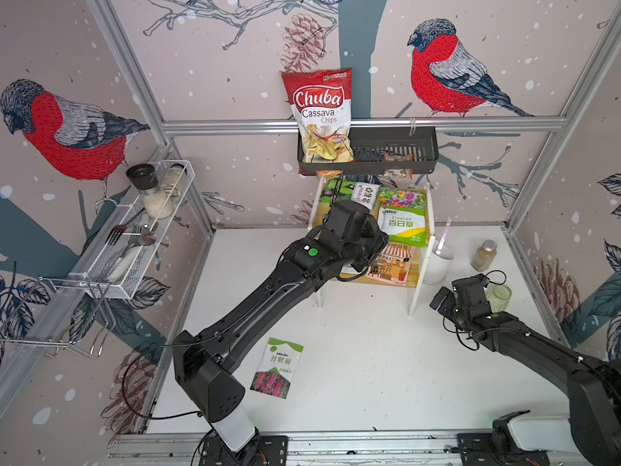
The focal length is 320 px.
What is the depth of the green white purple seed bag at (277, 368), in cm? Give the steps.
Endpoints: (269, 395), (285, 342)
Actual size ≈ 14.5 cm
Apparent size = √((285 − 269)² + (395 − 342)²) = 55 px
Distance = focal length × actual size / apparent size = 320 × 14.5 / 55 = 84.4 cm
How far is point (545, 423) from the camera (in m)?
0.551
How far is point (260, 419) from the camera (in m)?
0.803
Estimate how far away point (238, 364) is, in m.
0.446
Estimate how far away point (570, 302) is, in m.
0.967
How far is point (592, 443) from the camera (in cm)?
43.4
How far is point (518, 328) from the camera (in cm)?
60.4
